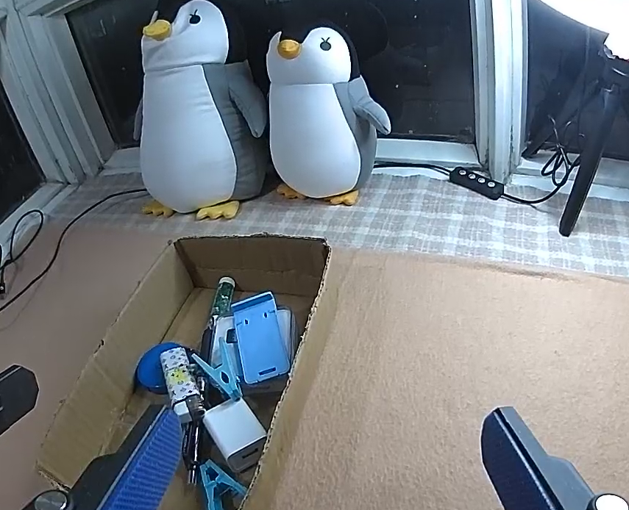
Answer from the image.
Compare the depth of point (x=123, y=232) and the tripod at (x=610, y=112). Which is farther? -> point (x=123, y=232)
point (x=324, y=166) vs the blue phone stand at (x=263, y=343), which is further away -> point (x=324, y=166)
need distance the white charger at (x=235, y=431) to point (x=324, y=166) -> 0.315m
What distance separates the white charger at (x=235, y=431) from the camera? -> 0.297m
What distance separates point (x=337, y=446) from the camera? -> 0.306m
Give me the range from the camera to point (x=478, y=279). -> 0.404m
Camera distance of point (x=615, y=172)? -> 0.476m
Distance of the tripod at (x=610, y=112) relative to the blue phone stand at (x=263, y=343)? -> 0.392m
